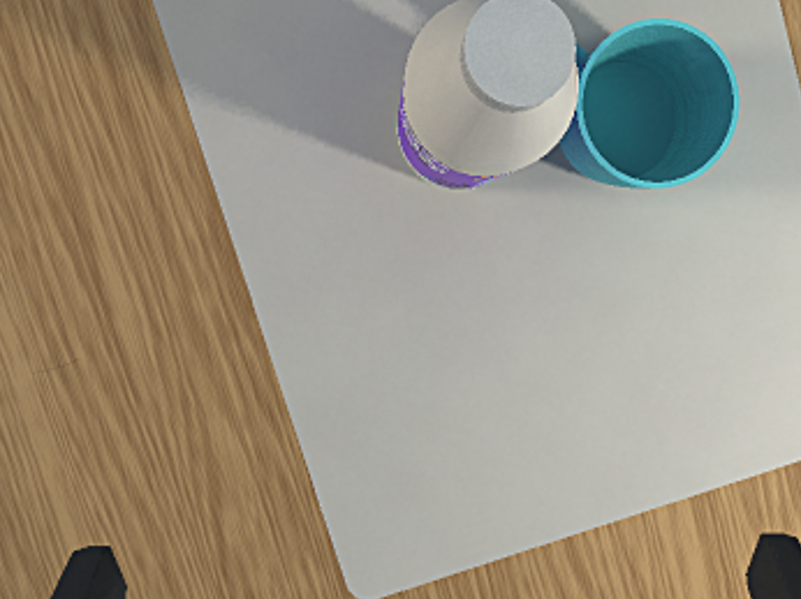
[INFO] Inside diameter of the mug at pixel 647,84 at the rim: 65 mm
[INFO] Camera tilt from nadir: 5°
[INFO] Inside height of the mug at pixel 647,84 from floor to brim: 58 mm
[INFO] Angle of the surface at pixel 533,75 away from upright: 90°
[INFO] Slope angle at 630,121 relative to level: 0°
